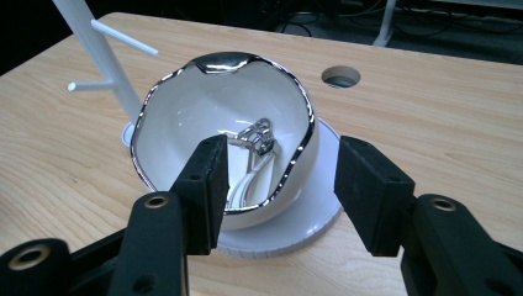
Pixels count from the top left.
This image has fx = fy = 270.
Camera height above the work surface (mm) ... 219
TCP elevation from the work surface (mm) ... 127
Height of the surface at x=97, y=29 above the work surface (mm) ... 133
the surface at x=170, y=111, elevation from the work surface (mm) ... 76
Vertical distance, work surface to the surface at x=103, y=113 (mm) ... 0
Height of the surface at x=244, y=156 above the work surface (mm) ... 37
